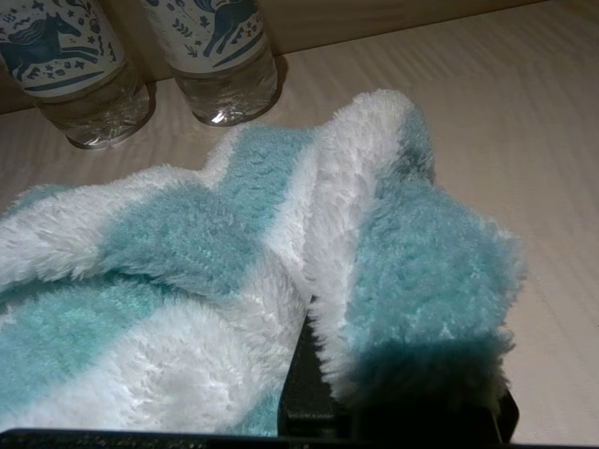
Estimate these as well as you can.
Tell me the distance between the camera and the fluffy teal-and-white striped cloth located at (199, 249). Give it in centimeters.
Roughly 11.7 cm.
how far is it the surface at (238, 279) to the fluffy teal-and-white striped cloth located at (199, 249)
Give it in centimeters.
It comes to 1.4 cm.
Depth of the surface at (506, 214) from the viewer (centimeters)?
19.0 cm or so.
How far off is the surface at (0, 128) from whoever took this picture (centimeters)?
Close to 31.6 cm.
Please tell me the depth of the surface at (462, 131) as seen from the camera. Give it in centimeters.
22.8 cm from the camera.
